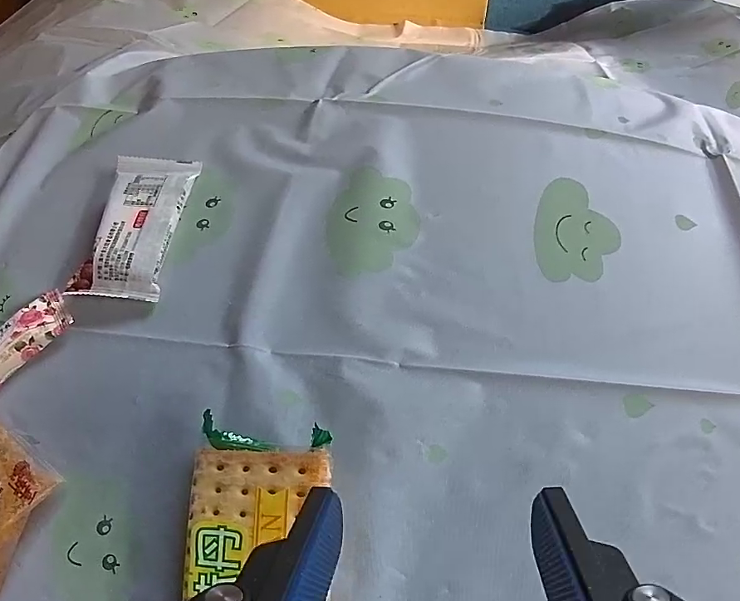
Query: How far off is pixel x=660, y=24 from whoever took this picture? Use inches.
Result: about 22.7 inches
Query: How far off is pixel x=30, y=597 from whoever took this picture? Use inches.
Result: about 5.7 inches
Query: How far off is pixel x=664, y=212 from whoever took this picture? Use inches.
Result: about 9.3 inches
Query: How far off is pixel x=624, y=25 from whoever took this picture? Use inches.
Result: about 23.9 inches
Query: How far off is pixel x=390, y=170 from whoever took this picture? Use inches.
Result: about 10.1 inches
